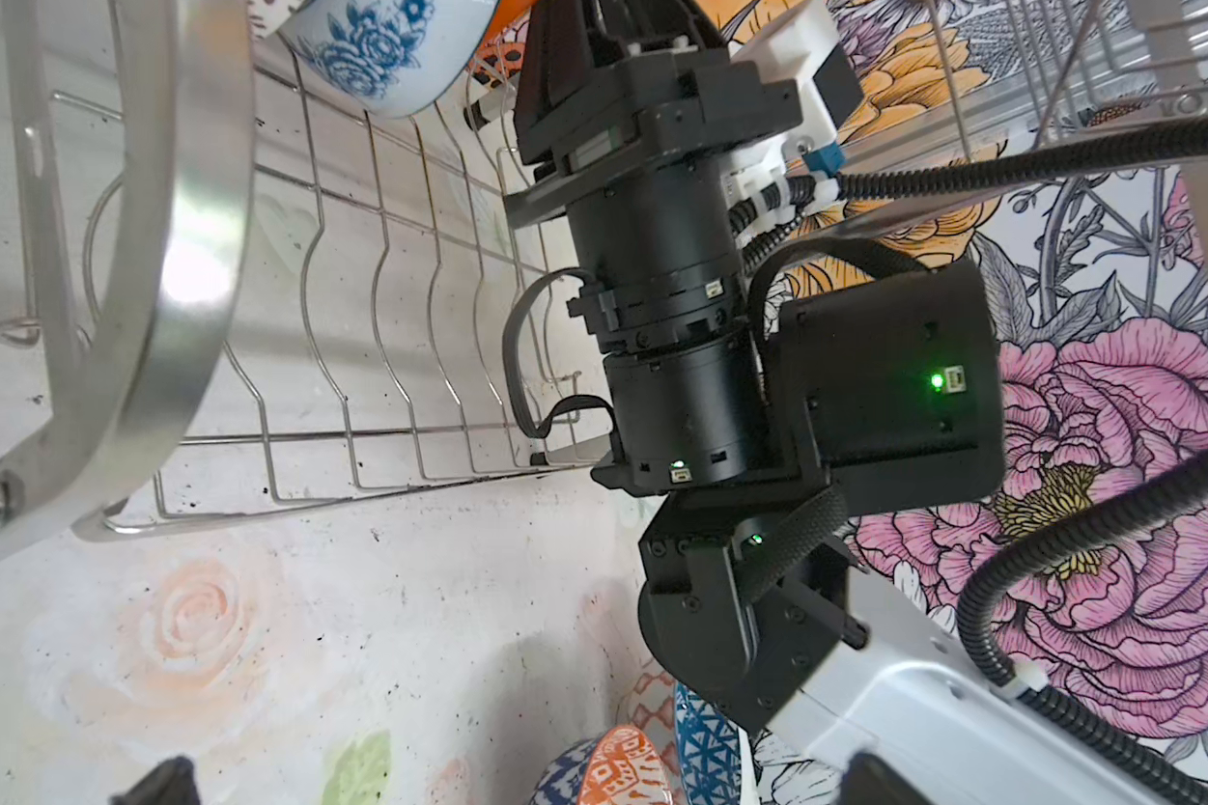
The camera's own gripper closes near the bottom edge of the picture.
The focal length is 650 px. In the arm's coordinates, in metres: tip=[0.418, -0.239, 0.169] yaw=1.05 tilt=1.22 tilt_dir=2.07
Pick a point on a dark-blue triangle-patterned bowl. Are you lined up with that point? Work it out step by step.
Dark-blue triangle-patterned bowl: pixel (708, 764)
Going straight down, the gripper lands at: (34, 795)
Gap right in the picture ≈ 0.406 m
Gap up in the picture ≈ 0.008 m
Picture right, in the arm's axes = (cos(yaw), sin(yaw)) = (cos(1.05), sin(1.05)) = (0.498, 0.867)
Picture up, in the arm's axes = (-sin(yaw), cos(yaw)) = (-0.867, 0.498)
Move = gap right × picture right + gap up × picture up = 0.406 × (0.498, 0.867) + 0.008 × (-0.867, 0.498) = (0.195, 0.356) m
New position = tip + move = (0.418, -0.239) + (0.195, 0.356) = (0.613, 0.117) m
Length of the move = √(0.195² + 0.356²) = 0.406 m
Lined up (within 0.02 m)? 0.406 ≥ 0.02, so no
